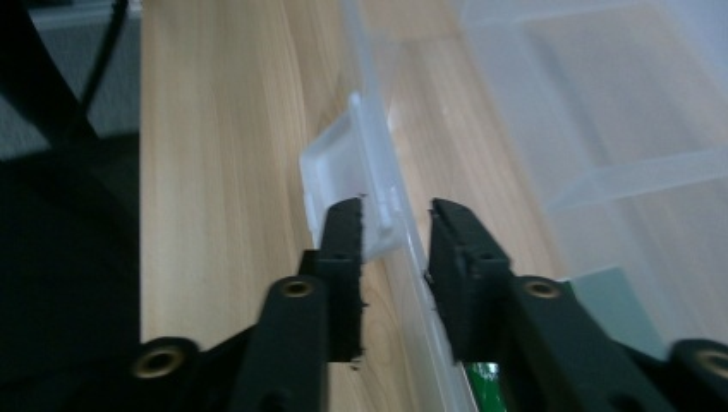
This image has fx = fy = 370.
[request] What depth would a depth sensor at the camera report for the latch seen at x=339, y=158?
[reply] The distance between the lens and the latch seen at x=339, y=158 is 17.9 centimetres.
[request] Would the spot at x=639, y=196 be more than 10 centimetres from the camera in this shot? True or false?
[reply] True
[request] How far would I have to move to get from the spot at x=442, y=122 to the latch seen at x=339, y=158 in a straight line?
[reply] The vector from the spot at x=442, y=122 to the latch seen at x=339, y=158 has a length of 12.3 centimetres.
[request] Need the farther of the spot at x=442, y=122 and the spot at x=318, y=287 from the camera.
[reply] Given the spot at x=442, y=122 and the spot at x=318, y=287, the farther one from the lens is the spot at x=442, y=122.
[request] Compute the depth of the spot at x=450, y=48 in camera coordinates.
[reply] The distance from the camera to the spot at x=450, y=48 is 30.2 centimetres.
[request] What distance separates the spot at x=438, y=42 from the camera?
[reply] From where the picture was taken, the spot at x=438, y=42 is about 30.5 centimetres away.
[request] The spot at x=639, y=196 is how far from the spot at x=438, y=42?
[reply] The actual distance between the spot at x=438, y=42 and the spot at x=639, y=196 is close to 18.8 centimetres.
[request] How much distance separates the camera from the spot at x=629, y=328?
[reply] The depth of the spot at x=629, y=328 is 22.0 centimetres.
